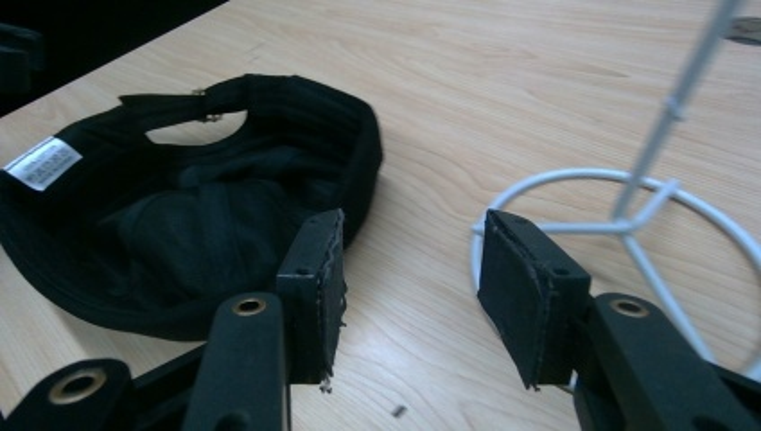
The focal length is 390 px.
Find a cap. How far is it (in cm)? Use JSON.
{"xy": [164, 216], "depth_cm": 21.2}
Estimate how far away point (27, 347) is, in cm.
21.2
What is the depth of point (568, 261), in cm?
7.6
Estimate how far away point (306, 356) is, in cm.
7.5
